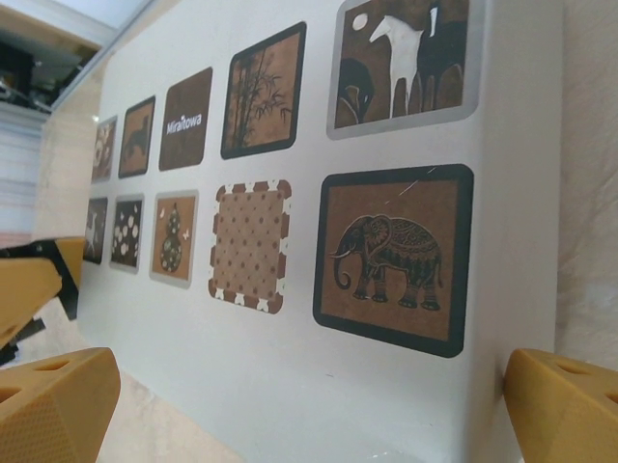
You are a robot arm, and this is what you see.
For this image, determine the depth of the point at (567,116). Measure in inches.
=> 5.4
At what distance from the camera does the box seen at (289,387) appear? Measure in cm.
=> 10.7
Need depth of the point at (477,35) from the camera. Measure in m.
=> 0.080
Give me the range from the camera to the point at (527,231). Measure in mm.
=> 97
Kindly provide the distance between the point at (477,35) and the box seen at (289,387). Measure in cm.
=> 9.9
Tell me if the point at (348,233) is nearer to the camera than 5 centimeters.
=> no
